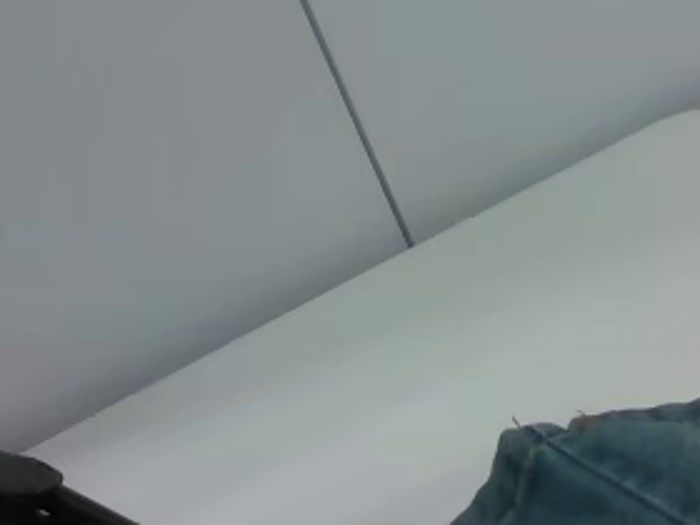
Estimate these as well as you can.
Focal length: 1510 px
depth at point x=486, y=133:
0.92 m
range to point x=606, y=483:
0.49 m
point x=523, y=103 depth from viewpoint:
0.92 m
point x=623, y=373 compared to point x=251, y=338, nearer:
point x=623, y=373
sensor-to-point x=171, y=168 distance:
0.87 m
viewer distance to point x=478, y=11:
0.90 m
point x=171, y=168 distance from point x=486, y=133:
0.20 m
